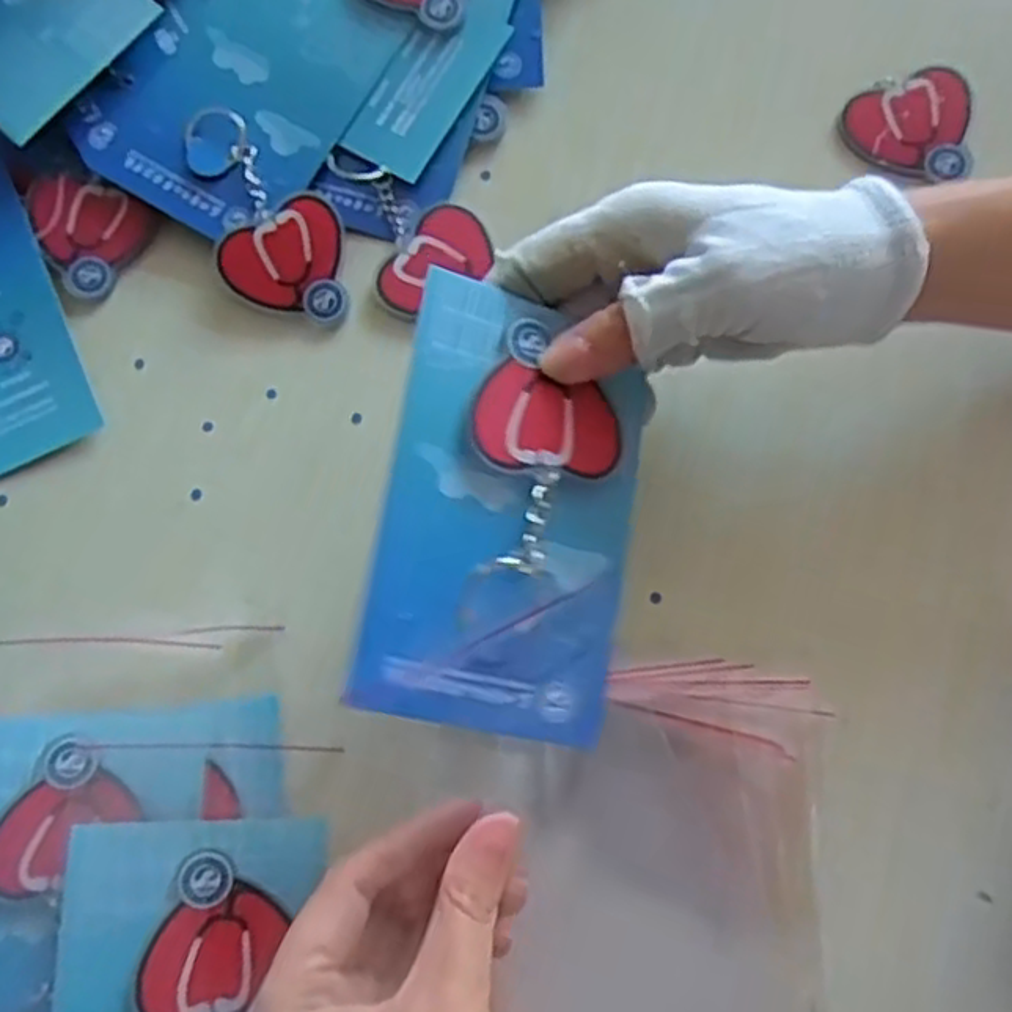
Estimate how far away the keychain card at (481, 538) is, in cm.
29.4
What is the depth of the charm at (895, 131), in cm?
40.0
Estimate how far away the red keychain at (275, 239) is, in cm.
39.2
